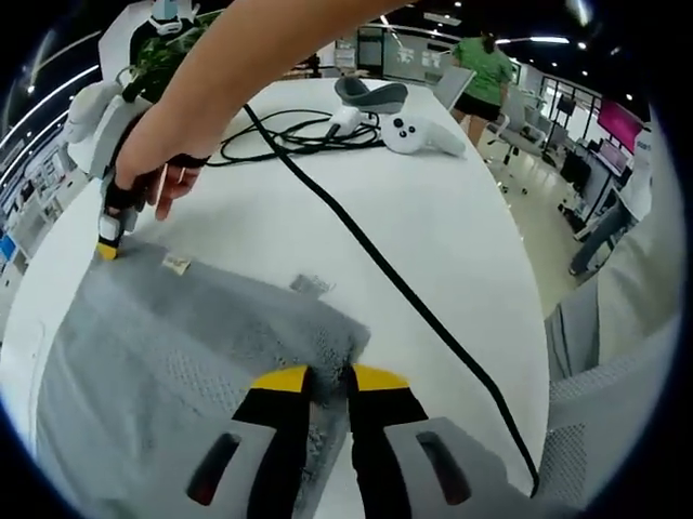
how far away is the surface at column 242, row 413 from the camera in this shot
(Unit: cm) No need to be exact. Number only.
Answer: 6
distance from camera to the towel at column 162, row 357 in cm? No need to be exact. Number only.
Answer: 12
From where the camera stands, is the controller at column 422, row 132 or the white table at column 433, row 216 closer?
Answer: white table
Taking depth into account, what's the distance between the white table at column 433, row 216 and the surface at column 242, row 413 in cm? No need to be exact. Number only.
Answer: 22
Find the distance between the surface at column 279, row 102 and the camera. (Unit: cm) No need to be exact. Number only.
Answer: 57
